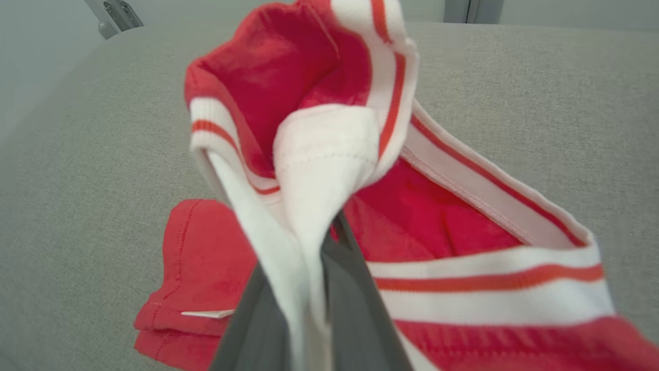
the spot at (161,275) z distance from camera: 10.1 in
measured depth of the spot at (451,50): 13.5 in
excess range of the spot at (29,91) relative to the spot at (180,235): 16.1 in
the spot at (506,58) camera distance: 12.7 in
